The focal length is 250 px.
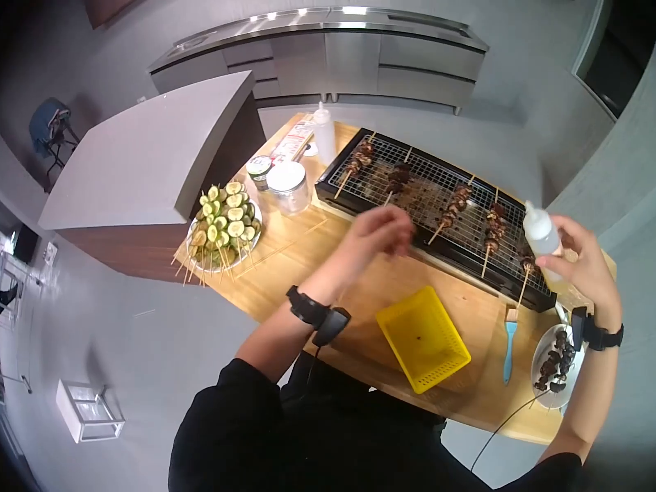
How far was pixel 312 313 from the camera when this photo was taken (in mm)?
379

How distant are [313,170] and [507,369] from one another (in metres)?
0.674

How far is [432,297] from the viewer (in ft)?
1.359

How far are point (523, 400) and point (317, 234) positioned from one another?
62.5cm

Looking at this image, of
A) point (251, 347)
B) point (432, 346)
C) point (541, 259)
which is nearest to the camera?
point (541, 259)

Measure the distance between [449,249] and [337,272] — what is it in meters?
0.288

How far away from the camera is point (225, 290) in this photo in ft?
1.671

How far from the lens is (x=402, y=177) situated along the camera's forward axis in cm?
51.0

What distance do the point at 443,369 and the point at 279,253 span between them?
0.410 m

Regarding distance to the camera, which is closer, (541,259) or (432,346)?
(541,259)

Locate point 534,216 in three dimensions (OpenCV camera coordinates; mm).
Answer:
(264, -41, 242)

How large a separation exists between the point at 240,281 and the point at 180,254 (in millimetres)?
203

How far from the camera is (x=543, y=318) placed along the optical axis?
1.406ft

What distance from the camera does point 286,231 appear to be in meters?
0.571

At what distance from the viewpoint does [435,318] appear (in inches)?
16.29

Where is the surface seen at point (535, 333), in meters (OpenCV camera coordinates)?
(0.477, 0.201, 0.410)

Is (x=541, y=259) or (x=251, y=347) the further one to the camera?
(x=251, y=347)

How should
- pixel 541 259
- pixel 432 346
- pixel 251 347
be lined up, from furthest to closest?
pixel 432 346 > pixel 251 347 > pixel 541 259

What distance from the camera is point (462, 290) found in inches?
18.14

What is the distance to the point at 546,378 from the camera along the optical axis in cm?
32.5

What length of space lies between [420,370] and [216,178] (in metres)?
0.699

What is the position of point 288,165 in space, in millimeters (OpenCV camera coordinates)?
(-89, -177, 536)
